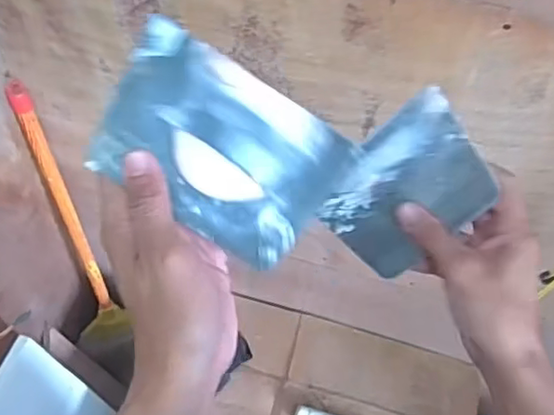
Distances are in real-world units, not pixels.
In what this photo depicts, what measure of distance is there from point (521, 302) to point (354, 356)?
92.4cm

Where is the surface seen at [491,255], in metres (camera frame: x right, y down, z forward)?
(0.150, 0.034, 0.426)

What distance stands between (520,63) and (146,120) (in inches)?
17.75

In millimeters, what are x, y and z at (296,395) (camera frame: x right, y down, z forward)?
(38, 366, 1187)

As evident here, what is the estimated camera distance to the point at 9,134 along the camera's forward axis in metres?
0.921

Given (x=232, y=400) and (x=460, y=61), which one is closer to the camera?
(x=460, y=61)

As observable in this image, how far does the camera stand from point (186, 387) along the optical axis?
31.3 cm

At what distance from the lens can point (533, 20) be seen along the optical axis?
1.938 feet

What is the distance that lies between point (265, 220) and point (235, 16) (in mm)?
395

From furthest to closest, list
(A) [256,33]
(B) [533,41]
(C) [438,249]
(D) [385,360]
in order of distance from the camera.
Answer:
(D) [385,360] → (A) [256,33] → (B) [533,41] → (C) [438,249]

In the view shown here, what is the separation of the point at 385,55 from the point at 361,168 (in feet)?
0.841

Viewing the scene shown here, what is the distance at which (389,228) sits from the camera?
45.8 centimetres

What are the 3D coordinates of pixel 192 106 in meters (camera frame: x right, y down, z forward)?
(-0.048, -0.058, 0.350)

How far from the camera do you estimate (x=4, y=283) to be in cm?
101.6

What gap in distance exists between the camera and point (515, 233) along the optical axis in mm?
421

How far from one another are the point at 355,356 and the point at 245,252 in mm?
1002

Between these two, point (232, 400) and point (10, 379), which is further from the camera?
point (232, 400)

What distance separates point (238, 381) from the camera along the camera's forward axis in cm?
117.3

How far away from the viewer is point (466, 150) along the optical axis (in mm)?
440

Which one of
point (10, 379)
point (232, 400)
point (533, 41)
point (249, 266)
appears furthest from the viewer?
point (232, 400)

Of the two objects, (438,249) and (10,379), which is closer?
(438,249)

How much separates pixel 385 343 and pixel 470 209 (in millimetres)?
920

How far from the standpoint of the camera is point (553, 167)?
74.5 cm
